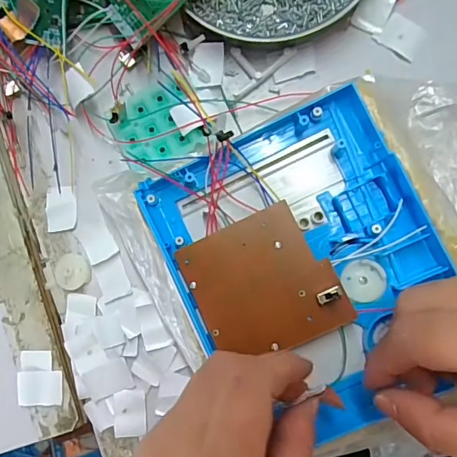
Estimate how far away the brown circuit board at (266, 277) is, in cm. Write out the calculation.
Endpoints: (202, 319), (328, 259)
Physical span ≈ 7.5 cm
Span in pixels = √((328 - 202)² + (319 - 259)²) = 140 px
Focal length ≈ 460 px
Depth = focal length · physical span / span in pixels = 460 · 7.5 / 140 = 24.6 cm
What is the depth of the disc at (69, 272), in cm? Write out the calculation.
Endpoints: (72, 252), (72, 291)
Physical span ≈ 2.5 cm
Span in pixels = 291 - 252 = 39 px
Depth = focal length · physical span / span in pixels = 460 · 2.5 / 39 = 29.5 cm
